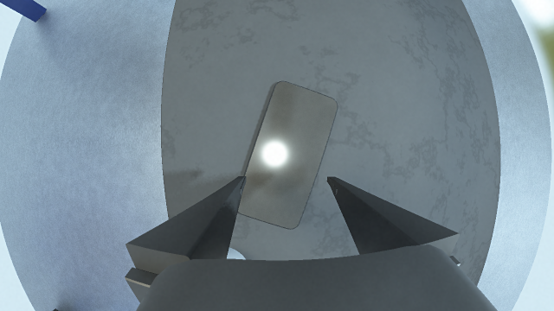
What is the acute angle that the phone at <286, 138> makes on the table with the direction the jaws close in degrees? 72
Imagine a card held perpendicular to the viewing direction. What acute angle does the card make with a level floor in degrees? 2
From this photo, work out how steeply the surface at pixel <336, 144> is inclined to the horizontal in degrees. 0
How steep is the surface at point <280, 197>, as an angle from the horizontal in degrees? 0
